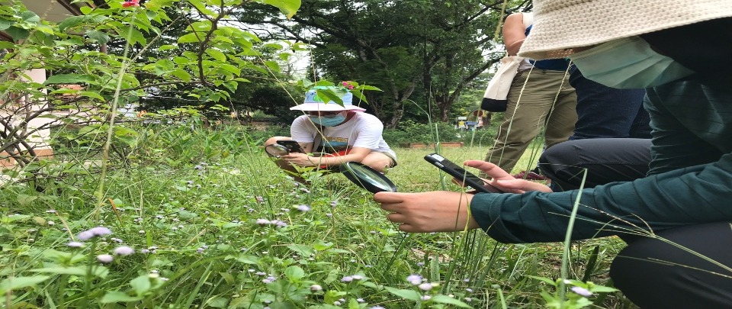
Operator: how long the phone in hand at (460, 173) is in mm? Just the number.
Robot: 142
